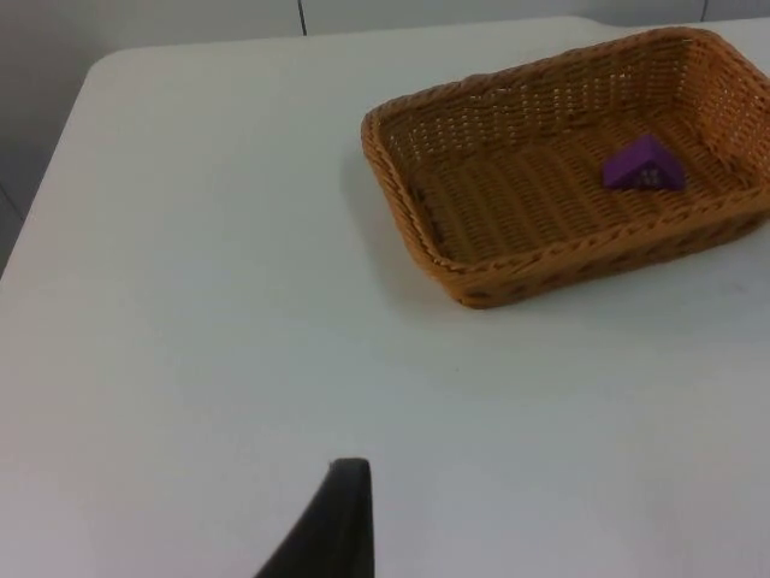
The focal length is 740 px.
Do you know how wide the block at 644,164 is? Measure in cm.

The width across the block at 644,164 works out to 5.4 centimeters.

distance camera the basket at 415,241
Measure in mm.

The basket at 415,241 is at a depth of 491 millimeters.

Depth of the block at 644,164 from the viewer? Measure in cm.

The distance from the camera to the block at 644,164 is 55.6 centimeters.

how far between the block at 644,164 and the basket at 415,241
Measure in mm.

The segment joining the block at 644,164 and the basket at 415,241 has a length of 195 millimeters.

